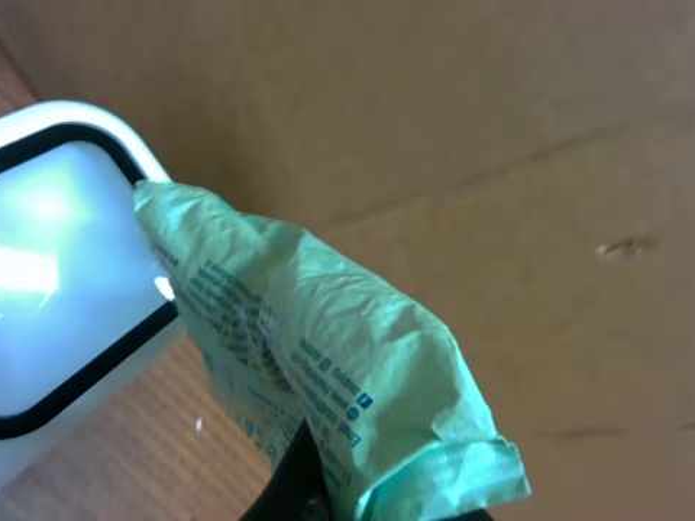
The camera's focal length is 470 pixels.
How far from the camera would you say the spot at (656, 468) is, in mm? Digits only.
213

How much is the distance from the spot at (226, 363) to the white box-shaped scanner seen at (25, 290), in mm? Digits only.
82

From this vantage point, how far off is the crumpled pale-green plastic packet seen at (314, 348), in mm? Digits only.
80

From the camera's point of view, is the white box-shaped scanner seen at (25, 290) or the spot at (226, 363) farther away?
white box-shaped scanner seen at (25, 290)

